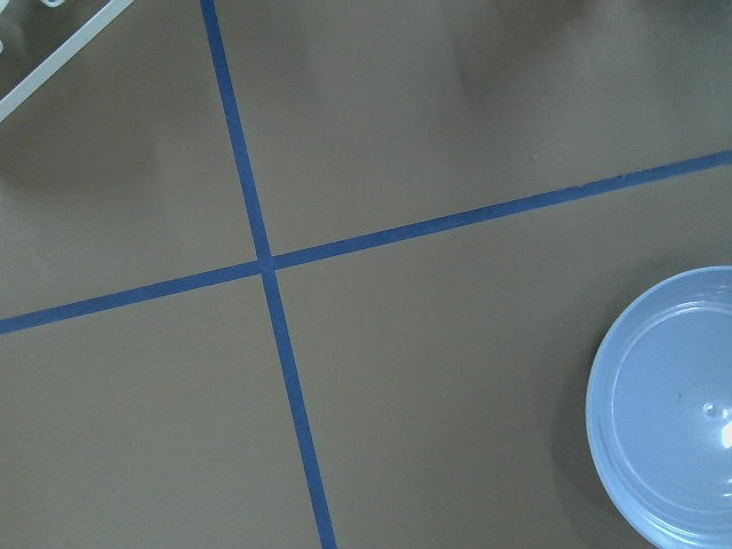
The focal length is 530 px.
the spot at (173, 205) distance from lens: 40 cm
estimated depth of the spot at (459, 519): 38 cm
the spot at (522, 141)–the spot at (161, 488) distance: 37 cm
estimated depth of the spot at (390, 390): 39 cm
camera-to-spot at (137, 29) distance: 41 cm
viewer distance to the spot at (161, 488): 38 cm
